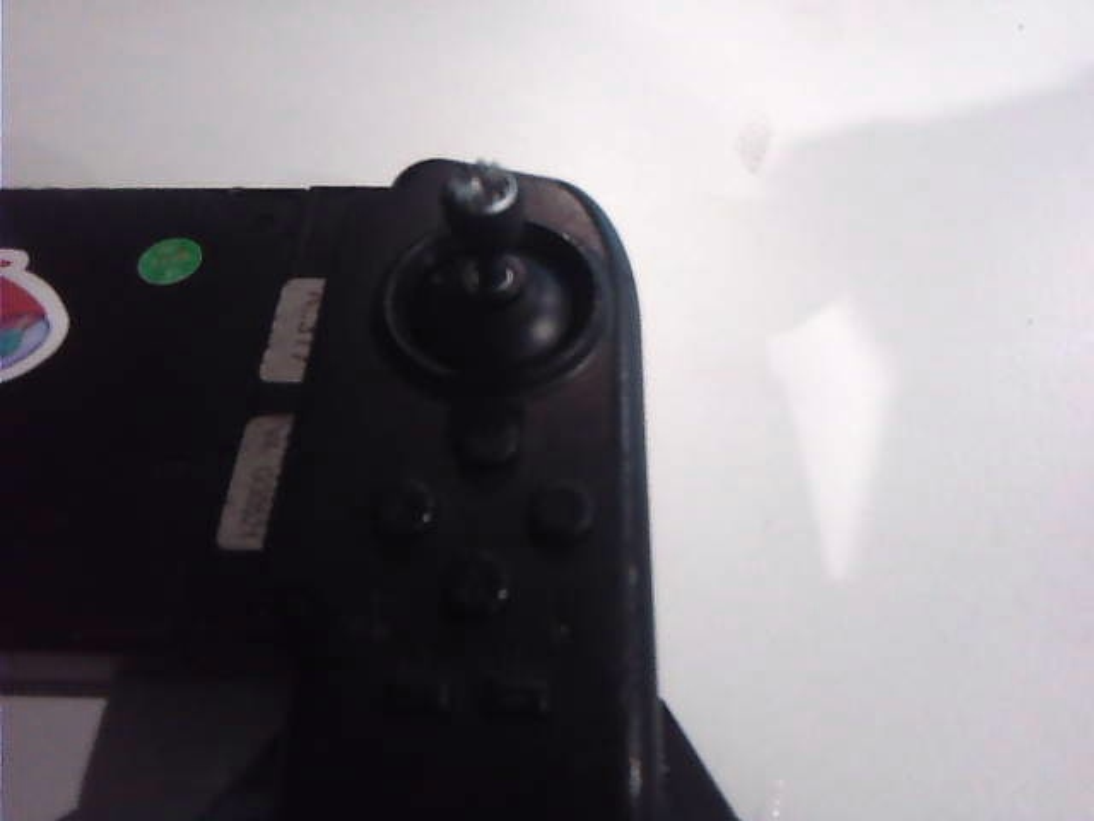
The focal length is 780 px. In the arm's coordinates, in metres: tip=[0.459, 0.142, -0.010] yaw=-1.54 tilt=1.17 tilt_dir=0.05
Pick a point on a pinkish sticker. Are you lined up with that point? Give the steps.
Pinkish sticker: at (31, 308)
Spot straight below the gripper: (484, 710)
Offset right in the image ≈ -0.072 m
Offset up in the image ≈ 0.055 m
Image right, in the arm's axes = (cos(yaw), sin(yaw)) = (cos(-1.54), sin(-1.54)) = (0.031, -1.000)
Image up, in the arm's axes = (-sin(yaw), cos(yaw)) = (1.000, 0.031)
Move = offset right × image right + offset up × image up = -0.072 × (0.031, -1.000) + 0.055 × (1.000, 0.031) = (0.053, 0.074) m
Target = tip + move = (0.459, 0.142) + (0.053, 0.074) = (0.512, 0.216) m
Length of the move = √(0.053² + 0.074²) = 0.091 m
Lined up (within 0.02 m)? 0.091 ≥ 0.02, so no
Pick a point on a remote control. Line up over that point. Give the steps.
Remote control: at (325, 423)
Spot straight below the gripper: (484, 710)
Offset right in the image ≈ -0.020 m
Offset up in the image ≈ 0.029 m
Image right, in the arm's axes = (cos(yaw), sin(yaw)) = (cos(-1.54), sin(-1.54)) = (0.031, -1.000)
Image up, in the arm's axes = (-sin(yaw), cos(yaw)) = (1.000, 0.031)
Move = offset right × image right + offset up × image up = -0.020 × (0.031, -1.000) + 0.029 × (1.000, 0.031) = (0.028, 0.021) m
Target = tip + move = (0.459, 0.142) + (0.028, 0.021) = (0.487, 0.163) m
Length of the move = √(0.028² + 0.021²) = 0.035 m
Lined up before moving (within 0.02 m)? 0.035 ≥ 0.02, so no
